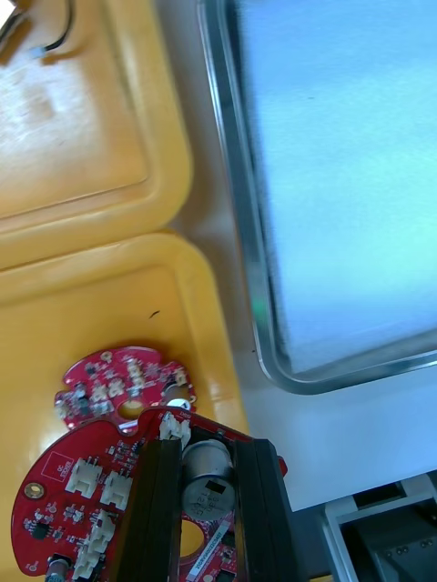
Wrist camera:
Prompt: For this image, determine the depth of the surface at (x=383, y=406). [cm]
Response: Roughly 28.8 cm

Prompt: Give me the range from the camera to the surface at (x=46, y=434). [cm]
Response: Roughly 25.4 cm

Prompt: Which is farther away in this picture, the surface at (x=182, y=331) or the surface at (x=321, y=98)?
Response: The surface at (x=182, y=331)

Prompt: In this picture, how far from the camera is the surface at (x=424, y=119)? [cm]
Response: Roughly 21.7 cm

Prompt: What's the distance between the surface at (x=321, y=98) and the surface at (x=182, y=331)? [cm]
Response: Roughly 16.8 cm

